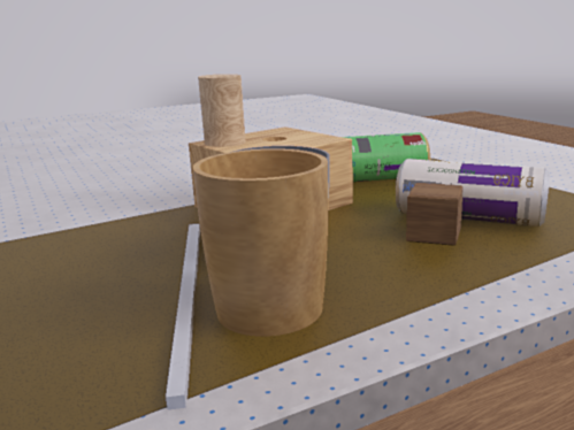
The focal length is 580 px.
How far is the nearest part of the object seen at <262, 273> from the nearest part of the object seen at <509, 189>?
165 mm

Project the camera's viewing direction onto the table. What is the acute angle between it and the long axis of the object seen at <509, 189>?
65 deg

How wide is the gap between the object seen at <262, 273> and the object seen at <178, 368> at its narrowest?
14 mm

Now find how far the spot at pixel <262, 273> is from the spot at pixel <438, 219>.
198 mm

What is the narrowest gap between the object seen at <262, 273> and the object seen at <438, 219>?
119 mm

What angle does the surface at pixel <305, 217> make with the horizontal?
89 deg

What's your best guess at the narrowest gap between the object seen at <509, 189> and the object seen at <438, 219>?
7 mm

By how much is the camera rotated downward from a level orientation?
18 deg

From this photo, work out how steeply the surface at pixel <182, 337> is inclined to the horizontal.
0 deg

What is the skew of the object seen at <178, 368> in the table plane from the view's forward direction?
6 deg

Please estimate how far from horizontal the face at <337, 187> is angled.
90 deg

